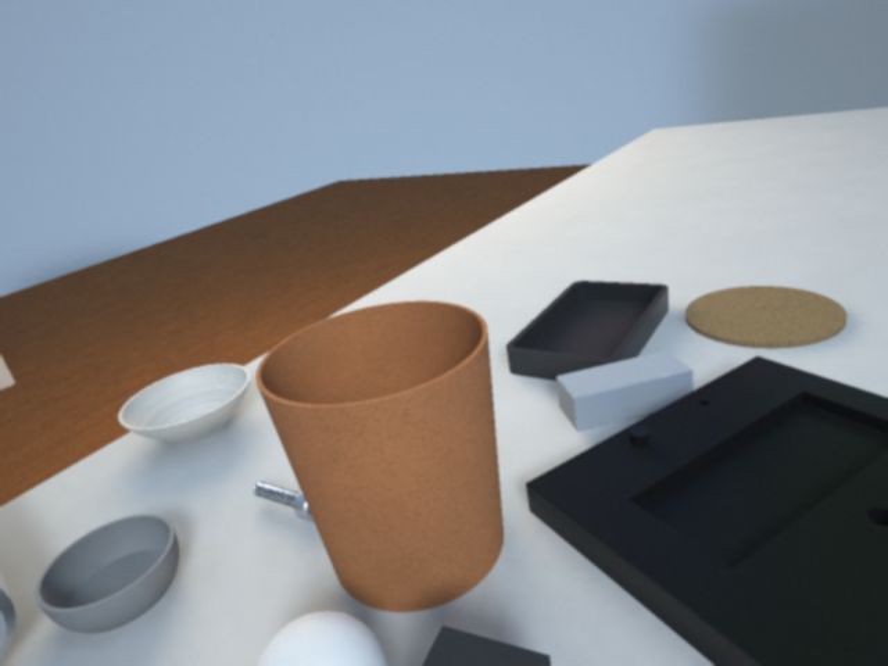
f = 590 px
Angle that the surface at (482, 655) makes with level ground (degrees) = 0
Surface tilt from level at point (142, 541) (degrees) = 67
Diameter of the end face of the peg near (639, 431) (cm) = 0.9
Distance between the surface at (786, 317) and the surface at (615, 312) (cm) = 11.3
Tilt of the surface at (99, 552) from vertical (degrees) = 17
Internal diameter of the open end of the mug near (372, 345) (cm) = 8.7
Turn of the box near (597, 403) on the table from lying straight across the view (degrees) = 10
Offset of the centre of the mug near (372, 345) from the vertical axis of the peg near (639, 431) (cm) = 11.2
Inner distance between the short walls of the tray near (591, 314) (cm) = 12.2
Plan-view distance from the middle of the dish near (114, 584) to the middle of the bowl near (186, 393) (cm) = 14.4
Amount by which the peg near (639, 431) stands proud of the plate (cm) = 0.6
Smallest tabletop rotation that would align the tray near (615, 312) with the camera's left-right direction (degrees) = 57
